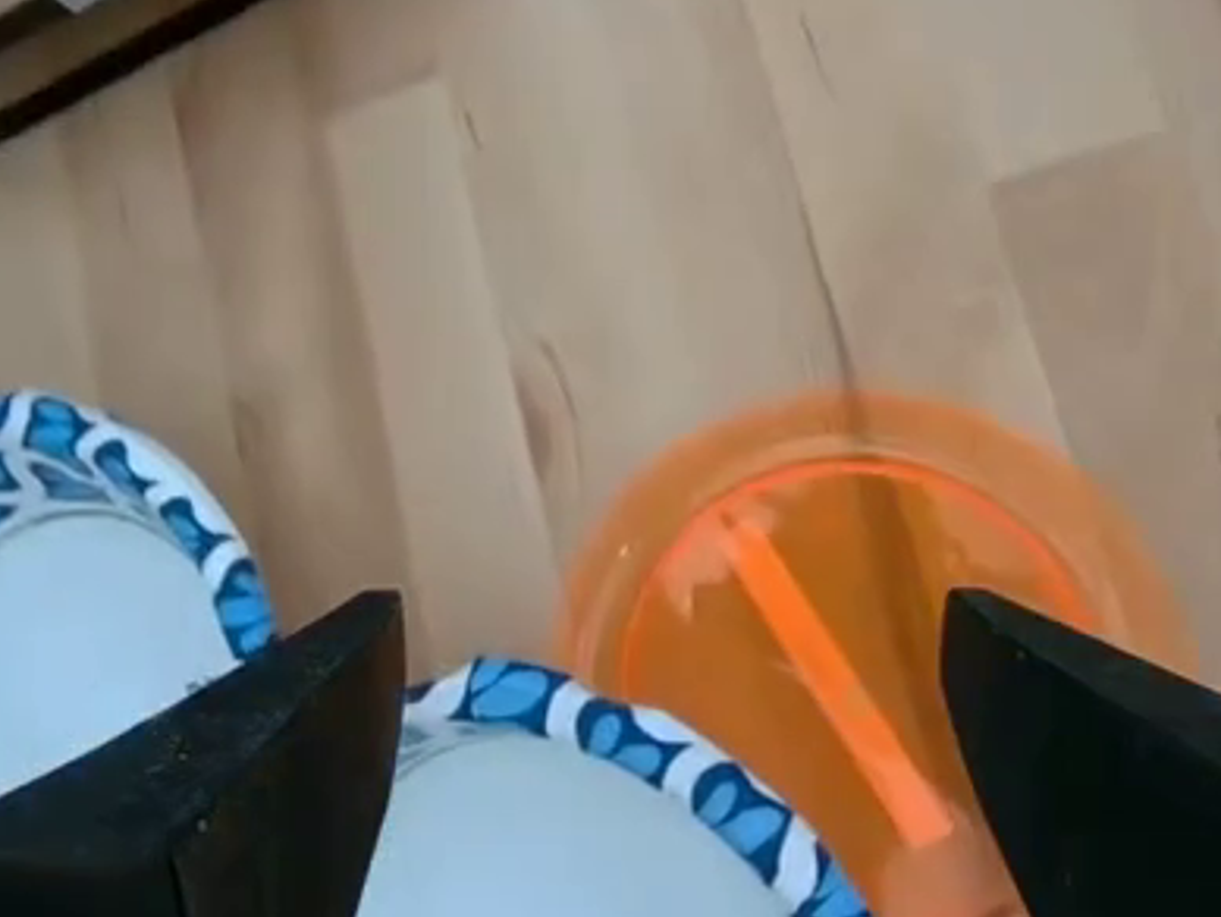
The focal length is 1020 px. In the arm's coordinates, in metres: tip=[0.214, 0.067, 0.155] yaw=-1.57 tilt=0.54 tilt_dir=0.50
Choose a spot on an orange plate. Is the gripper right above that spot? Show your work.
Orange plate: at (911, 635)
Spot straight below the gripper: (801, 592)
Error right in the image ~ 0.027 m
Error up in the image ~ -0.011 m
Image right, in the arm's axes = (cos(yaw), sin(yaw)) = (cos(-1.57), sin(-1.57)) = (0.001, -1.000)
Image up, in the arm's axes = (-sin(yaw), cos(yaw)) = (1.000, 0.001)
Move = error right * image right + error up * image up = 0.027 * (0.001, -1.000) + (-0.011) * (1.000, 0.001) = (-0.011, -0.027) m
Goal = tip + move = (0.214, 0.067) + (-0.011, -0.027) = (0.203, 0.040) m
Length of the move = sqrt((-0.011)**2 + (-0.027)**2) = 0.029 m
Lined up (within 0.02 m)? 0.029 >= 0.02, so no
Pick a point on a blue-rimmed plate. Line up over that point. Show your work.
Blue-rimmed plate: at (535, 887)
Spot straight below the gripper: (801, 592)
Error right in the image ~ -0.071 m
Error up in the image ~ -0.078 m
Image right, in the arm's axes = (cos(yaw), sin(yaw)) = (cos(-1.57), sin(-1.57)) = (0.001, -1.000)
Image up, in the arm's axes = (-sin(yaw), cos(yaw)) = (1.000, 0.001)
Move = error right * image right + error up * image up = -0.071 * (0.001, -1.000) + (-0.078) * (1.000, 0.001) = (-0.078, 0.071) m
Goal = tip + move = (0.214, 0.067) + (-0.078, 0.071) = (0.136, 0.138) m
Length of the move = sqrt((-0.078)**2 + 0.071**2) = 0.105 m
Lined up before moving (within 0.02 m)? 0.105 >= 0.02, so no
